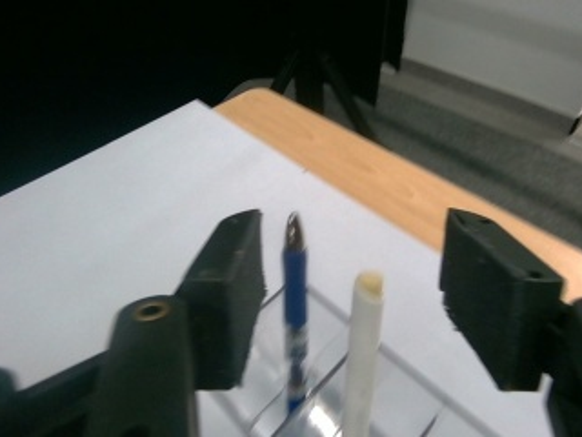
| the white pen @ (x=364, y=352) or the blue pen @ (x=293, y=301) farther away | The blue pen |
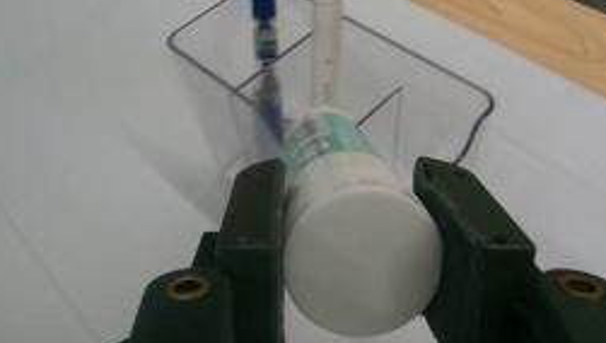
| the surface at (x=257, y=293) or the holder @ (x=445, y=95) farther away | The holder @ (x=445, y=95) |
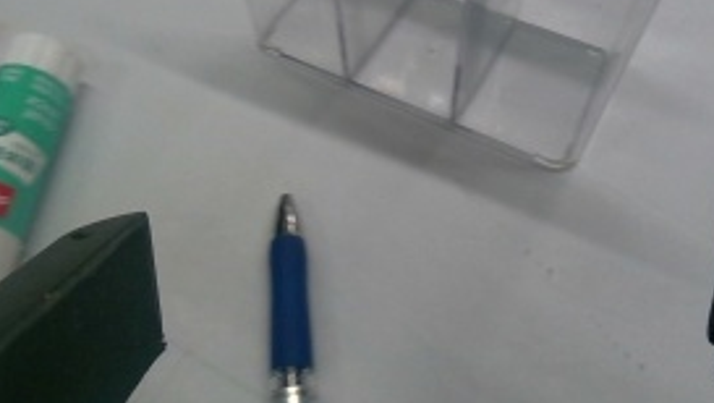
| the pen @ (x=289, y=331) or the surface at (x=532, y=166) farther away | The surface at (x=532, y=166) |
